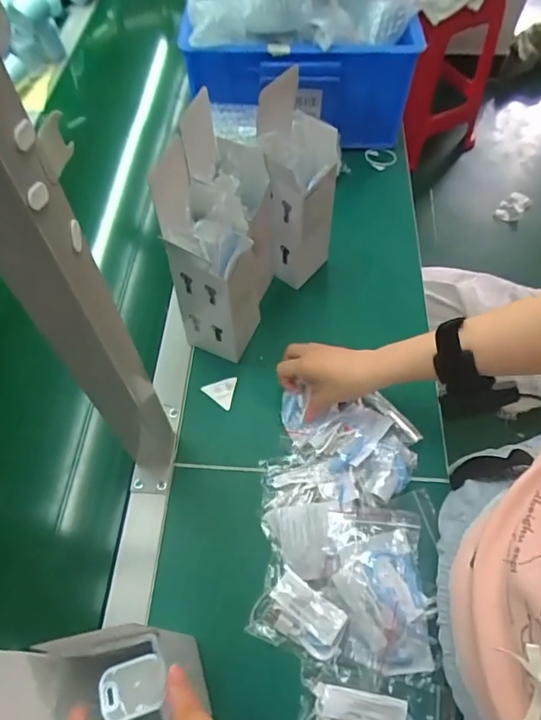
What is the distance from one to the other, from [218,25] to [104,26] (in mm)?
577

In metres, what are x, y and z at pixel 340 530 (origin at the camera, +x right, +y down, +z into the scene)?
(0.069, 0.168, 0.482)

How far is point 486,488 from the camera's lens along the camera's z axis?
409mm

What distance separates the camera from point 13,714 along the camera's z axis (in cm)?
24.5

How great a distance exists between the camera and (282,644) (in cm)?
44.8

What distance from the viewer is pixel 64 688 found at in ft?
0.944

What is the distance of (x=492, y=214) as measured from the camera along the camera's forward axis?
6.322ft

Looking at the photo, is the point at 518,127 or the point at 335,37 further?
the point at 518,127

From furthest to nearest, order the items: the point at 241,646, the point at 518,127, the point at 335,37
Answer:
the point at 518,127 → the point at 335,37 → the point at 241,646

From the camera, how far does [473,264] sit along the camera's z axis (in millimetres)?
1800

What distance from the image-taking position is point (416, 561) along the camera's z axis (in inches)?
18.66

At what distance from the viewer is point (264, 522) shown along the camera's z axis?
1.650 ft

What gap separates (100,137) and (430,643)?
119.3 cm

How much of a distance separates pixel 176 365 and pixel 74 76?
786 millimetres

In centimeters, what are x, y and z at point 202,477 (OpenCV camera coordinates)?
(-7.3, 12.8, 53.3)

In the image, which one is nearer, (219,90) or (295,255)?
(295,255)

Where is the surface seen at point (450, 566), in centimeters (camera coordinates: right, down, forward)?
(14.3, 16.4, 39.0)

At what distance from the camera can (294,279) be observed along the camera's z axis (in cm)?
65.2

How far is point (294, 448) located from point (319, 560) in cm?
11.6

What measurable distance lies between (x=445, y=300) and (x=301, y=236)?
75.2 centimetres

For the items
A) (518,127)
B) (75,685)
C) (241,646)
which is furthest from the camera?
(518,127)

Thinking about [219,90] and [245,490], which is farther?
[219,90]

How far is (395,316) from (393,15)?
1.423ft
